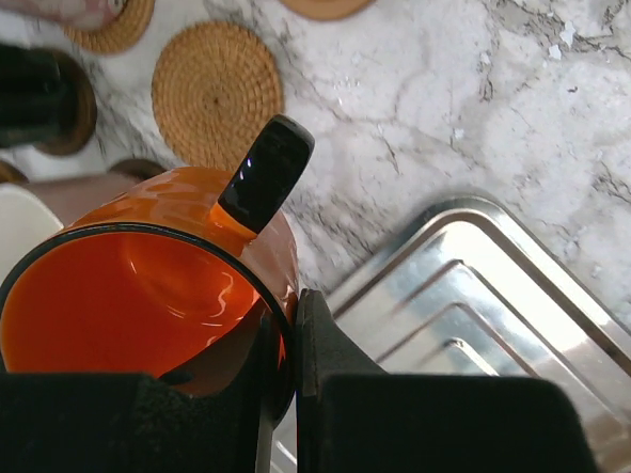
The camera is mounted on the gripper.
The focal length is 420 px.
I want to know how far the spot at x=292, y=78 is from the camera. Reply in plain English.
The range from the camera to the spot at x=292, y=78 is 29.3 centimetres.
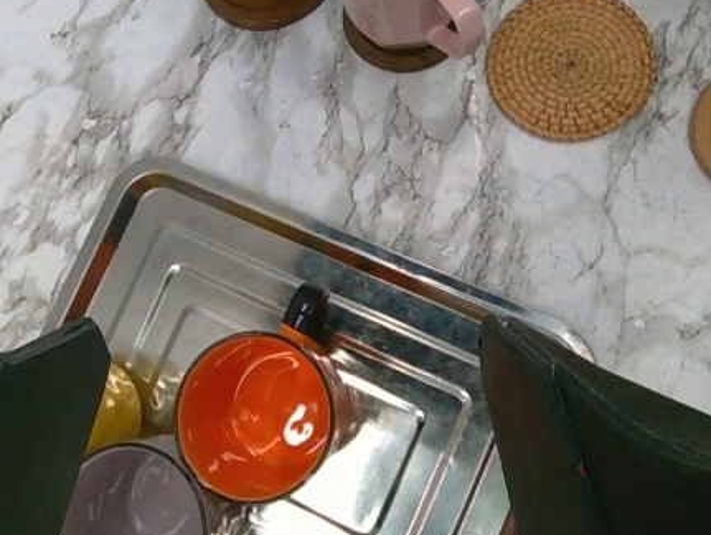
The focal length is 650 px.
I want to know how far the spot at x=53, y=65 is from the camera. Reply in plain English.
The range from the camera to the spot at x=53, y=65 is 48.6 centimetres.
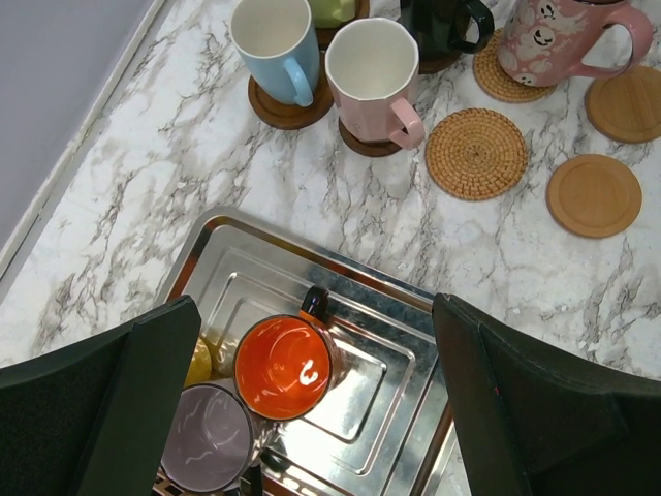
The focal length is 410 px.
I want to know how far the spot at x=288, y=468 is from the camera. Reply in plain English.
The range from the camera to the spot at x=288, y=468 is 41.0 centimetres.
